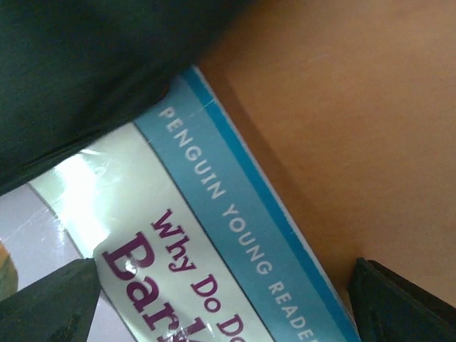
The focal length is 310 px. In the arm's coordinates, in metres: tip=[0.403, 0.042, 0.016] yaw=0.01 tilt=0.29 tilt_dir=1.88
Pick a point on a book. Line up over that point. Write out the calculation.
Book: pixel (209, 271)
Spot straight below the gripper: (223, 277)
Error right in the picture ≈ -0.004 m
Error up in the picture ≈ 0.002 m
Picture right, in the arm's axes = (cos(yaw), sin(yaw)) = (cos(0.01), sin(0.01)) = (1.000, 0.010)
Picture up, in the arm's axes = (-sin(yaw), cos(yaw)) = (-0.010, 1.000)
Move = error right × picture right + error up × picture up = -0.004 × (1.000, 0.010) + 0.002 × (-0.010, 1.000) = (-0.004, 0.002) m
Target = tip + move = (0.403, 0.042) + (-0.004, 0.002) = (0.399, 0.044) m
Length of the move = √((-0.004)² + 0.002²) = 0.004 m
Lined up already (within 0.02 m)? 0.004 < 0.02, so yes
